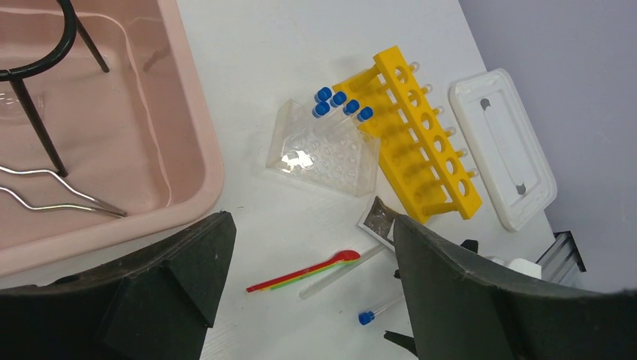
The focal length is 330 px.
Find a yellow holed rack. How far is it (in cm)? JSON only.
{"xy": [421, 165], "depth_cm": 48.1}
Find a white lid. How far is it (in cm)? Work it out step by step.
Location: (487, 105)
Edge pixels: (475, 76), (533, 215)
Apparent span = sqrt((533 - 475)^2 + (215 - 76)^2) = 151 px
Real span ≈ 29.0 cm
Distance = focal length * real span / apparent span = 330 * 29.0 / 151 = 63.4 cm
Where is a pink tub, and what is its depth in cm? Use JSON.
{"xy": [127, 118], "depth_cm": 30.5}
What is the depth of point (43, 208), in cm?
25.9
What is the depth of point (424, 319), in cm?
10.3
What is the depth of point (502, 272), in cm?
8.0
